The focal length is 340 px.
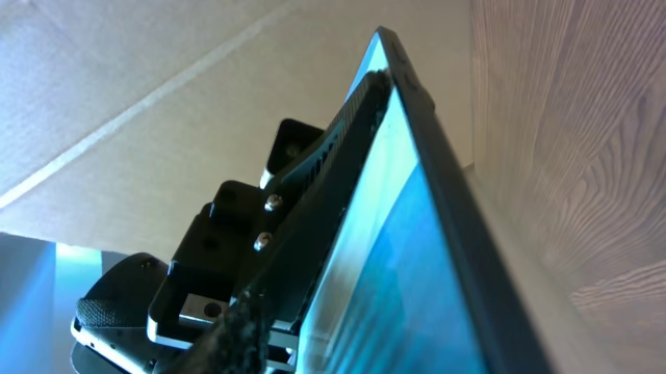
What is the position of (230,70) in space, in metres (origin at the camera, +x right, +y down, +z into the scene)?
(-0.124, -0.144, 0.420)

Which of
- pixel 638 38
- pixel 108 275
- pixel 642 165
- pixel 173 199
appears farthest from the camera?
pixel 173 199

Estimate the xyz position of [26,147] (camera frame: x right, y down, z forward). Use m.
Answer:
(-0.358, -0.046, 0.394)

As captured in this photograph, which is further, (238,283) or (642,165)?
(642,165)

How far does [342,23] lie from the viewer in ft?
1.393

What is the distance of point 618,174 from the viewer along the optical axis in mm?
369

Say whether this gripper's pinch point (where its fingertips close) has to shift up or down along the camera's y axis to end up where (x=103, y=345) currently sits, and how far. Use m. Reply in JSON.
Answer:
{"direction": "down", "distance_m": 0.048}

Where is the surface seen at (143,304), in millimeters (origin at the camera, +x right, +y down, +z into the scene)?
(-100, 64, 178)

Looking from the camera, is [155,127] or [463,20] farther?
[463,20]

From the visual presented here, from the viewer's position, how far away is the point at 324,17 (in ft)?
1.338

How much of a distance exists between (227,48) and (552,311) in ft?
2.889

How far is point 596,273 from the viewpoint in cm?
55.6

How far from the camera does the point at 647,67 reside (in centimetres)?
26.7

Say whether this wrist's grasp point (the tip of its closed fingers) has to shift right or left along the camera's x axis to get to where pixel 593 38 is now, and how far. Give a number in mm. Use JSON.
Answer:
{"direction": "right", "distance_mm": 238}

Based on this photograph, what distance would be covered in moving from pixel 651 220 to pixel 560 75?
186 mm

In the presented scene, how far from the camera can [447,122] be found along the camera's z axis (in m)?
0.699

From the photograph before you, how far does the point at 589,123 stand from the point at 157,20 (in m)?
0.473

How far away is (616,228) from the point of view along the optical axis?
1.415 feet

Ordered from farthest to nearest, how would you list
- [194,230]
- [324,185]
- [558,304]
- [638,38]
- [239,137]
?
[558,304]
[239,137]
[638,38]
[194,230]
[324,185]

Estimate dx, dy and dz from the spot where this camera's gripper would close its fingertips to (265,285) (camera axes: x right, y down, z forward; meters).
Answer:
(-0.019, -0.005, 0.008)

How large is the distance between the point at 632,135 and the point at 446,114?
370 mm

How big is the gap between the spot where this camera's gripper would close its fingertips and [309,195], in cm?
3.3

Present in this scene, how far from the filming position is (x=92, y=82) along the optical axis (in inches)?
14.41

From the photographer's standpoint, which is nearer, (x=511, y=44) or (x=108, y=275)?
(x=108, y=275)

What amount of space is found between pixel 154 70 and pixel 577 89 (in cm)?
46.6

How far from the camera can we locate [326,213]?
0.339 feet

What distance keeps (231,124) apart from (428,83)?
335 millimetres
